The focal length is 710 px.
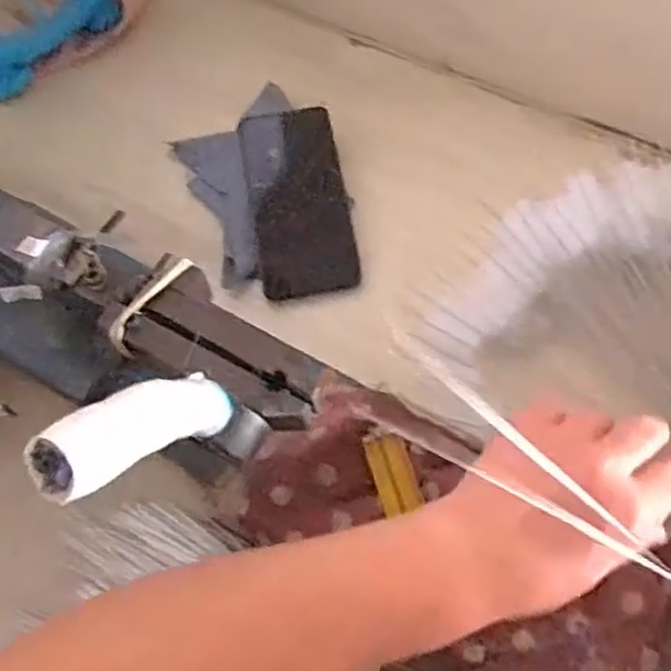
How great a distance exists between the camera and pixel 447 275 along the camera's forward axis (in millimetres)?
530

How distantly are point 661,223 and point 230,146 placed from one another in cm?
34.9

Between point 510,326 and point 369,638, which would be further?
point 510,326

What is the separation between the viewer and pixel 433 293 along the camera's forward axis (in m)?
0.526

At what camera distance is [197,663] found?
0.952 ft

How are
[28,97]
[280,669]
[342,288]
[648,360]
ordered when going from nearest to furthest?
[280,669]
[648,360]
[342,288]
[28,97]

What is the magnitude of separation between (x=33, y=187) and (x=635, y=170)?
1.536ft

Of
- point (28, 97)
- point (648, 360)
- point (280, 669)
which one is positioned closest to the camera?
point (280, 669)

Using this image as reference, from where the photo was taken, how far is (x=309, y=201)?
0.561 metres

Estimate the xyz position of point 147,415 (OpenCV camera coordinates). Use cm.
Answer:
(-7.3, 2.9, 28.3)

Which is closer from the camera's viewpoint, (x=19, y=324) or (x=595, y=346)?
(x=595, y=346)

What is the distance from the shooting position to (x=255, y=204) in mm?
559

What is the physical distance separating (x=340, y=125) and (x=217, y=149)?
11.1 centimetres

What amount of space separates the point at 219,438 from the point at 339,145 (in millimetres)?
342

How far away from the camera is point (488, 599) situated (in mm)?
322

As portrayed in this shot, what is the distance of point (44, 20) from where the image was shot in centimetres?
68.0

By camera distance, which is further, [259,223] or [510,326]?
[259,223]

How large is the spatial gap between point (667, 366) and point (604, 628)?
0.187m

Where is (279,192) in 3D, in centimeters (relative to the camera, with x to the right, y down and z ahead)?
(-4.5, -11.7, 56.2)

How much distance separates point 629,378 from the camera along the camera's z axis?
1.610 ft

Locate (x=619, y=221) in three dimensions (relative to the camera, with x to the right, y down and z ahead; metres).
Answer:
(0.203, -0.083, 0.495)

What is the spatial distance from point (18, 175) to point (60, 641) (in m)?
0.431

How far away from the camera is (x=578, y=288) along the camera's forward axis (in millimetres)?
498
